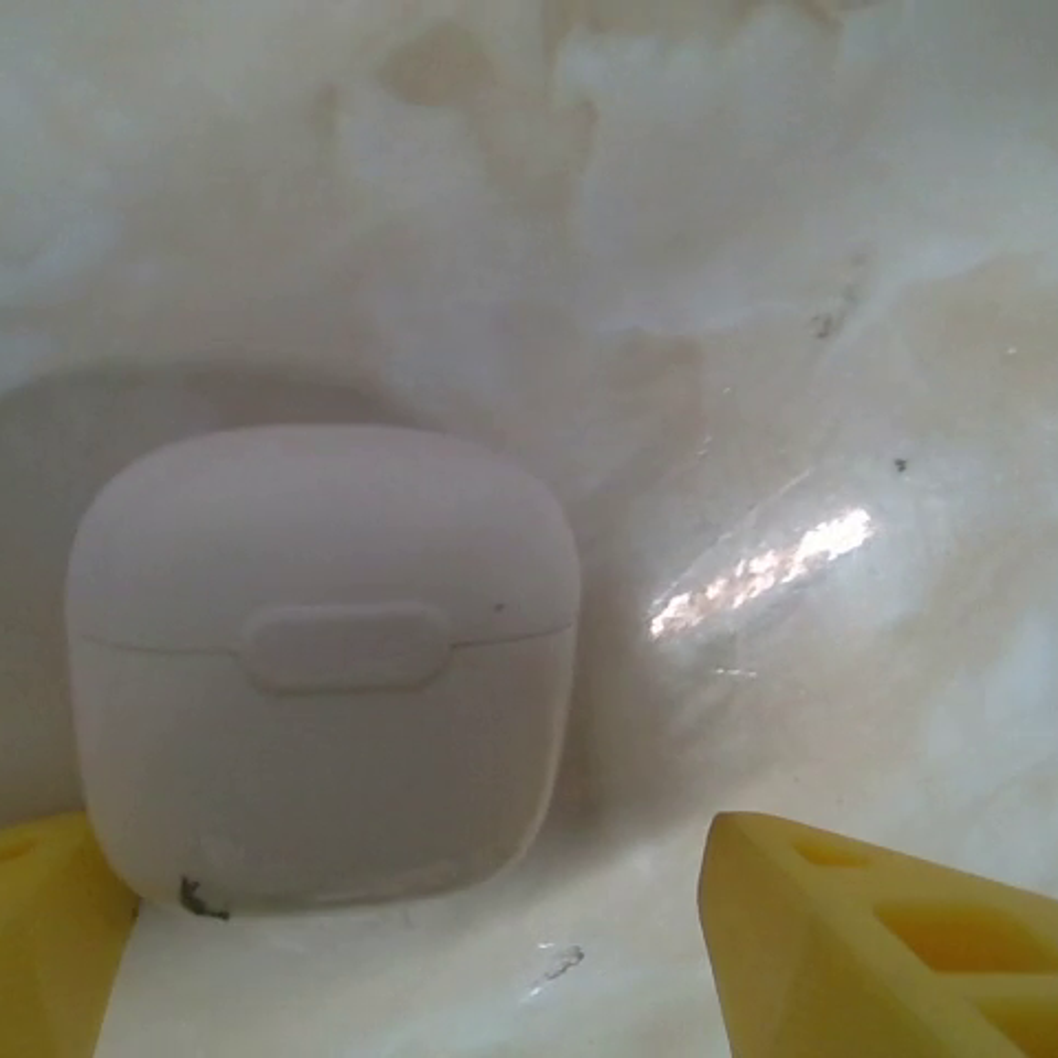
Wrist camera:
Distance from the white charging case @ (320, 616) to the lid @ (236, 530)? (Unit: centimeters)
1.0cm.
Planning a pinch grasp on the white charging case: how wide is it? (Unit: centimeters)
4.3cm.
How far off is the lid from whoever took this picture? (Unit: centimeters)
6.9cm.
